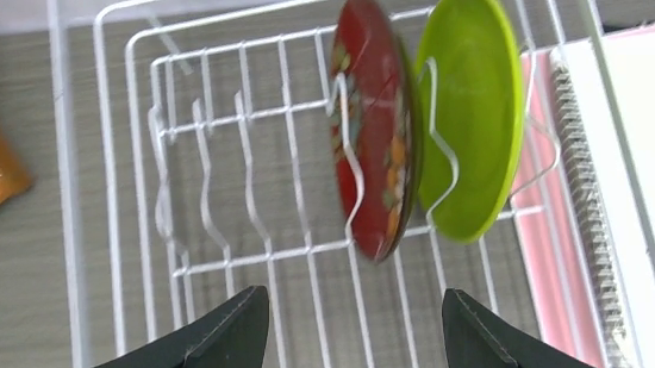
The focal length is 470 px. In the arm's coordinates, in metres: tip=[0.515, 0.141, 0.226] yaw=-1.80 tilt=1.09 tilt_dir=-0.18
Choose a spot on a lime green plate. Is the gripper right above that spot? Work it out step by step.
Lime green plate: pixel (474, 104)
Spot straight below the gripper: (381, 326)
Offset right in the image ≈ 0.056 m
Offset up in the image ≈ 0.116 m
Image right, in the arm's axes = (cos(yaw), sin(yaw)) = (cos(-1.80), sin(-1.80)) = (-0.227, -0.974)
Image up, in the arm's axes = (-sin(yaw), cos(yaw)) = (0.974, -0.227)
Move = offset right × image right + offset up × image up = 0.056 × (-0.227, -0.974) + 0.116 × (0.974, -0.227) = (0.100, -0.081) m
New position = tip + move = (0.515, 0.141) + (0.100, -0.081) = (0.615, 0.060) m
Length of the move = √(0.100² + (-0.081)²) = 0.129 m
Lined up (within 0.02 m)? 0.129 ≥ 0.02, so no
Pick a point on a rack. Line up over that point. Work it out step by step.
Rack: pixel (217, 256)
Spot straight below the gripper: (381, 326)
Offset right in the image ≈ -0.126 m
Offset up in the image ≈ 0.052 m
Image right, in the arm's axes = (cos(yaw), sin(yaw)) = (cos(-1.80), sin(-1.80)) = (-0.227, -0.974)
Image up, in the arm's axes = (-sin(yaw), cos(yaw)) = (0.974, -0.227)
Move = offset right × image right + offset up × image up = -0.126 × (-0.227, -0.974) + 0.052 × (0.974, -0.227) = (0.079, 0.111) m
New position = tip + move = (0.515, 0.141) + (0.079, 0.111) = (0.594, 0.252) m
Length of the move = √(0.079² + 0.111²) = 0.136 m
Lined up before the move (within 0.02 m)? 0.136 ≥ 0.02, so no
